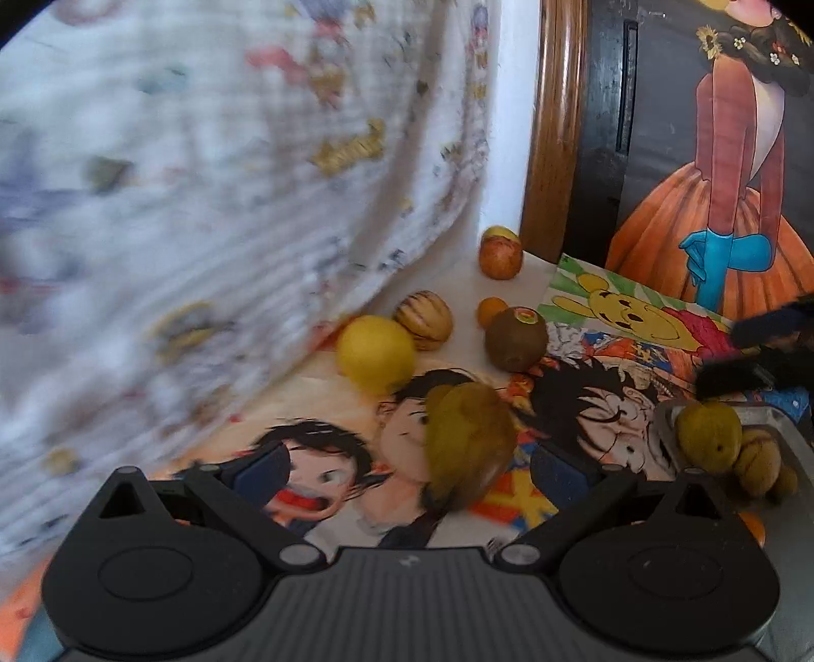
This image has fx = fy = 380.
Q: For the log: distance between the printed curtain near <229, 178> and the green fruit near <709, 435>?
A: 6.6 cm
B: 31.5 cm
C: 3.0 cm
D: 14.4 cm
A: B
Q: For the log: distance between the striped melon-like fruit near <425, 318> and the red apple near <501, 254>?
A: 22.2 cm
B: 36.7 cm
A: A
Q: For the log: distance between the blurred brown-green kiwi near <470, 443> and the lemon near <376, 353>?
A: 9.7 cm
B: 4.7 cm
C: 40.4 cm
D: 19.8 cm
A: A
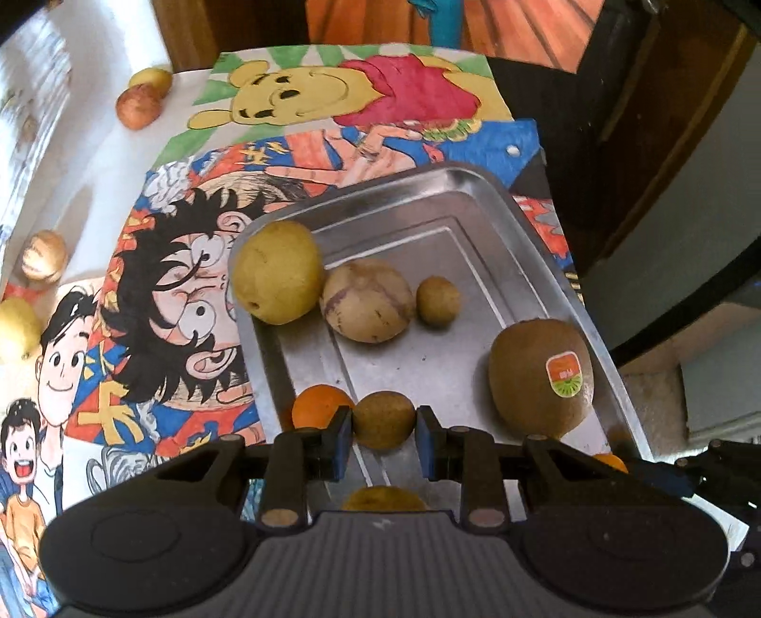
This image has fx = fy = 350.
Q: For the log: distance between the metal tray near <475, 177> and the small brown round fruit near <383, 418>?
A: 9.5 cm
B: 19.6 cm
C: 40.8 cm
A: B
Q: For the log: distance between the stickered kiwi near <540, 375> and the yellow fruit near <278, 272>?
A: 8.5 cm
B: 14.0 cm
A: B
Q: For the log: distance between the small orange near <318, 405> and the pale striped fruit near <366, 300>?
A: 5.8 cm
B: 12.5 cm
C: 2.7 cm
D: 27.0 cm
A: A
